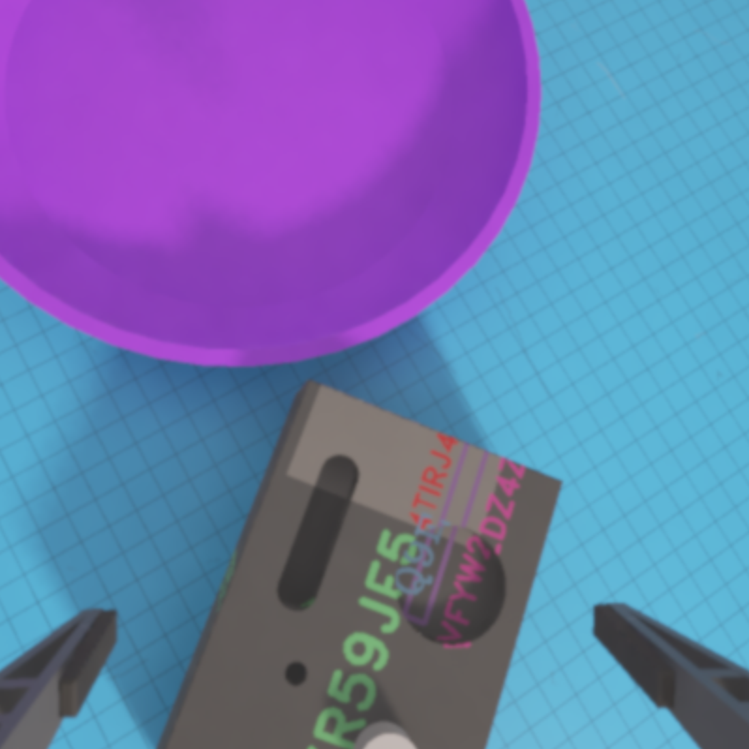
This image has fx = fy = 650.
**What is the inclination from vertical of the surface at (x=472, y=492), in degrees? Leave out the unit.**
90

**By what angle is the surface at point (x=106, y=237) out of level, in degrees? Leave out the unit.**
0

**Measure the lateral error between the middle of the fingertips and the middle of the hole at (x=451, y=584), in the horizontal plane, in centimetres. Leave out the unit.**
3

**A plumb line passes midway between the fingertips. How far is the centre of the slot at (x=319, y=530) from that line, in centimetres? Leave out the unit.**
1

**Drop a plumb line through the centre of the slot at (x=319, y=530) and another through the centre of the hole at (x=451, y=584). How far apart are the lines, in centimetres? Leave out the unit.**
3

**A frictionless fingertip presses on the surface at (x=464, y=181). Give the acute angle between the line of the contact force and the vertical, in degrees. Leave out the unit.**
39

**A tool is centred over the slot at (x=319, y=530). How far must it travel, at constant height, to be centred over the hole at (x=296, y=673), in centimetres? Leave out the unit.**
3

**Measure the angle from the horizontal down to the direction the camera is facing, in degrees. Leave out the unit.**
76

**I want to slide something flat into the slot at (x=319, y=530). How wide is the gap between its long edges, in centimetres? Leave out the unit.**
1

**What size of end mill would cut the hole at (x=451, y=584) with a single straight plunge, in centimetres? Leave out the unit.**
3

